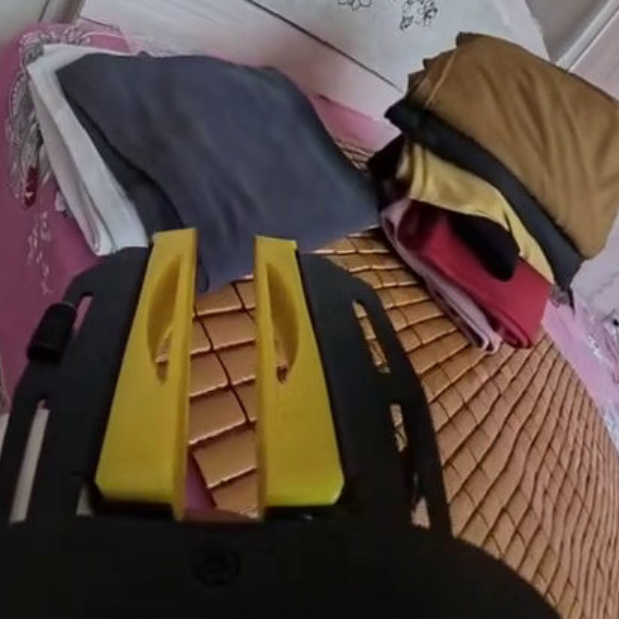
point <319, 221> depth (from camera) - 551 mm
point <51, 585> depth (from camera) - 44 mm
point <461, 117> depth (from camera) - 581 mm
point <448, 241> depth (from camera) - 638 mm
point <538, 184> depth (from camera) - 595 mm
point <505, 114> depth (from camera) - 576 mm
